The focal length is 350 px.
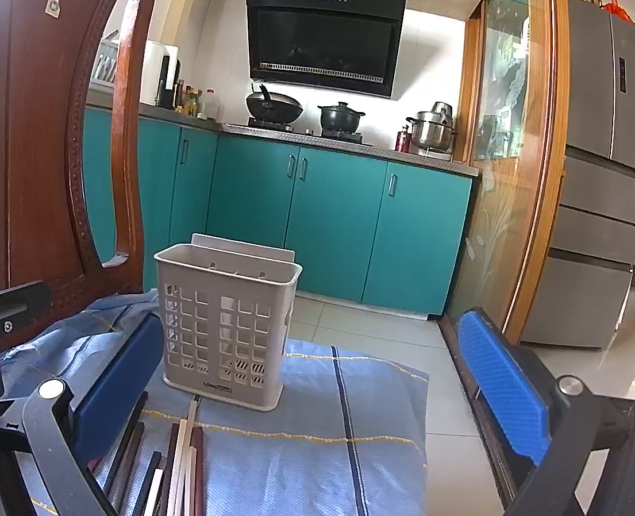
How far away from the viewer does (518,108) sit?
1120 millimetres

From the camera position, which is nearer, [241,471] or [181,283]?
[241,471]

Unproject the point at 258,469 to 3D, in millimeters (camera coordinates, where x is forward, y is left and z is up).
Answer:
(281, 52, -196)

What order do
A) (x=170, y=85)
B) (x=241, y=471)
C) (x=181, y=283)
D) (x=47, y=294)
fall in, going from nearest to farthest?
(x=47, y=294), (x=241, y=471), (x=181, y=283), (x=170, y=85)

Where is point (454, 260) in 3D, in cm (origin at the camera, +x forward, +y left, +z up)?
(164.6, -66.7, -2.2)

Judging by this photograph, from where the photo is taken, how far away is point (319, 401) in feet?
1.302

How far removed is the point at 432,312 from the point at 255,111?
1.409m

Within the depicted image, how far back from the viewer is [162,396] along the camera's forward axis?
1.143 ft

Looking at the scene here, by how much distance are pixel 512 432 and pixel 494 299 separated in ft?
4.001

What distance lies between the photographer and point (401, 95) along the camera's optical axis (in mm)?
1958

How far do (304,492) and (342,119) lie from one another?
70.00 inches

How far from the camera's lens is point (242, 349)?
352 mm

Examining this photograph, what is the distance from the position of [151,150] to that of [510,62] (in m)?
1.509

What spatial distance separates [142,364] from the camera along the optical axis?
9.6 centimetres

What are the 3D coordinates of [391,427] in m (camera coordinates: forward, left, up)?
(0.359, -0.082, -0.192)

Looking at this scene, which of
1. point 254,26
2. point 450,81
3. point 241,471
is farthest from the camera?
point 450,81

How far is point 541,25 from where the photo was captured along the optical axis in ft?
2.799

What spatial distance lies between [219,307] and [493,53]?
180.7 centimetres

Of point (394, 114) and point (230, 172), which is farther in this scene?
point (394, 114)

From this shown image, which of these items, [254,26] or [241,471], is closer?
[241,471]

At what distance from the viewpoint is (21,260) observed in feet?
0.867

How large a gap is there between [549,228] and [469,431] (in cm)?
74.2

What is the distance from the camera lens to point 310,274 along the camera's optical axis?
176.4 cm
